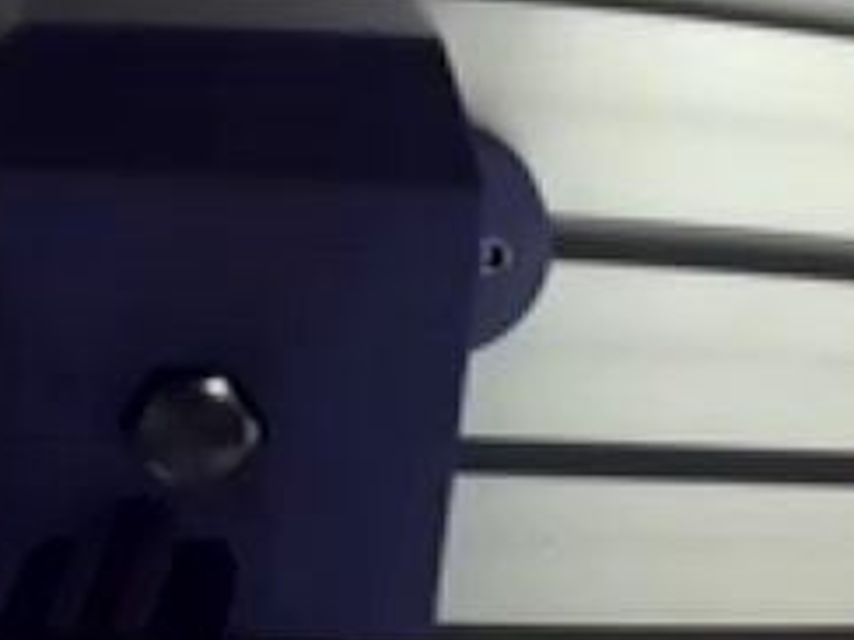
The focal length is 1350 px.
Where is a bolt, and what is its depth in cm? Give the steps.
Position in the image: (194, 428)
Opposite edges: (127, 428), (260, 428)
Size in pixels = 260 − 127 = 133 px
Actual size ≈ 1.8 cm
Distance = focal length × actual size / size in pixels = 1350 × 1.8 / 133 = 18.3 cm
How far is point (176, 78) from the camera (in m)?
0.202
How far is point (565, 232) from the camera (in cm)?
25.7
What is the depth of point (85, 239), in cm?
17.2
